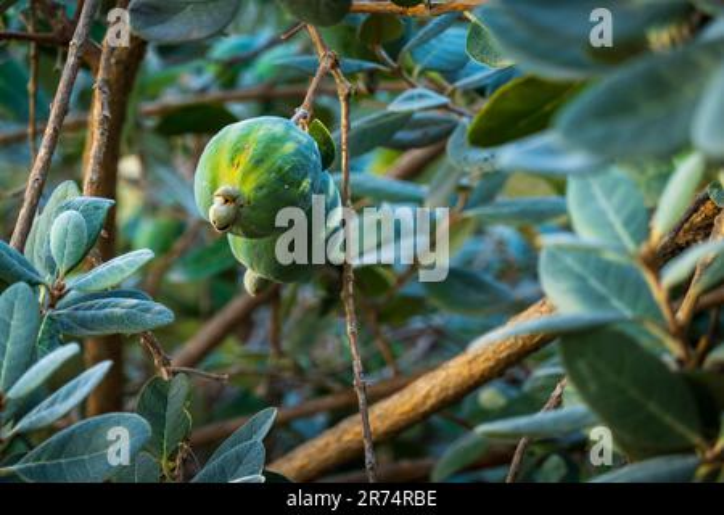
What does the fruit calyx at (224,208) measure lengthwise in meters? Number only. 0.016
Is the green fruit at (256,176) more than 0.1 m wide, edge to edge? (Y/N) N
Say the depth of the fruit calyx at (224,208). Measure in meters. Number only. 0.601
